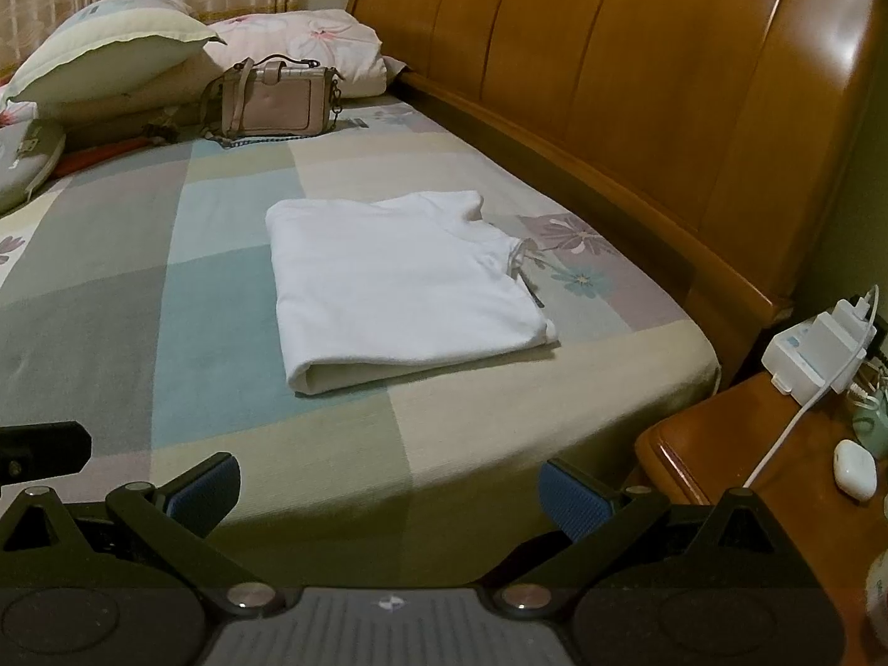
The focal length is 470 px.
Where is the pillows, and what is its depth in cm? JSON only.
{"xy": [112, 51], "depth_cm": 57.8}
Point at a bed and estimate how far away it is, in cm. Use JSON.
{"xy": [92, 322], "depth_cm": 37.6}
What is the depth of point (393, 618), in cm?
5.2
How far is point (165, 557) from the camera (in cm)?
6.2
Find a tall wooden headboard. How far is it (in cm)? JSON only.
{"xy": [625, 77], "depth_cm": 42.7}
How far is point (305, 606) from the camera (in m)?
0.05
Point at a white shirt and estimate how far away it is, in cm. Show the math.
Position in the image: (400, 284)
Opposite edges: (276, 302), (517, 251)
Apparent size = √((517 − 276)² + (302 − 251)²) = 246 px
Physical size ≈ 20.4 cm
Depth = focal length × physical size ÷ apparent size = 470 × 20.4 ÷ 246 = 39.0 cm
